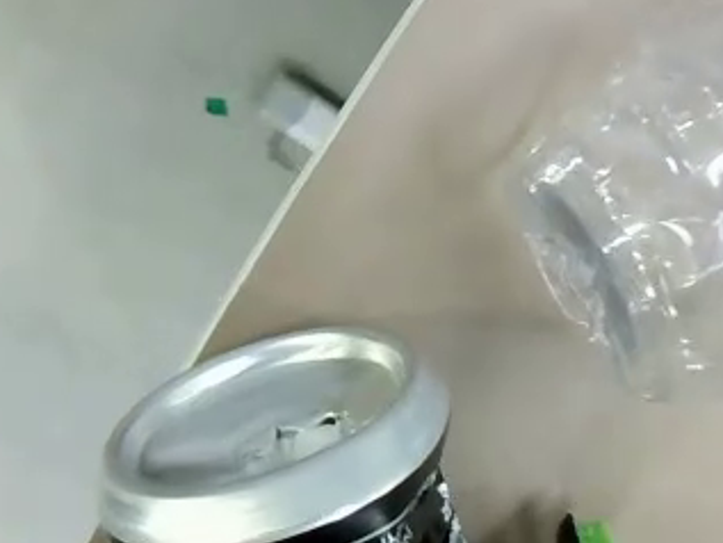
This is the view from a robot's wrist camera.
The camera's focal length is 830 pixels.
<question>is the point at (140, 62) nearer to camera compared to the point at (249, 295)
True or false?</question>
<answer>False.</answer>
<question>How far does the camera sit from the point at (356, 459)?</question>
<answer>~3.7 in.</answer>
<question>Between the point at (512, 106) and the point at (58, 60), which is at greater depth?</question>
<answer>The point at (58, 60).</answer>
